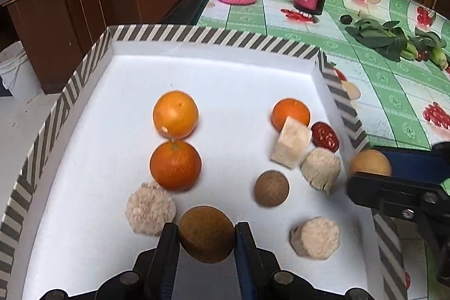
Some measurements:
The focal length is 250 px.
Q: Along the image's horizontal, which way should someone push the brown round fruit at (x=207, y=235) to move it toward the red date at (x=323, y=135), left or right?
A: right
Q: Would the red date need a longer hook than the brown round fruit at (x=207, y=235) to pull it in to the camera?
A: yes
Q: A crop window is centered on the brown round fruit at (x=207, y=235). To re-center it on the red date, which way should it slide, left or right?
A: right
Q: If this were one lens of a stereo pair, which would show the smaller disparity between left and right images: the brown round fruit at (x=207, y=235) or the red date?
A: the red date
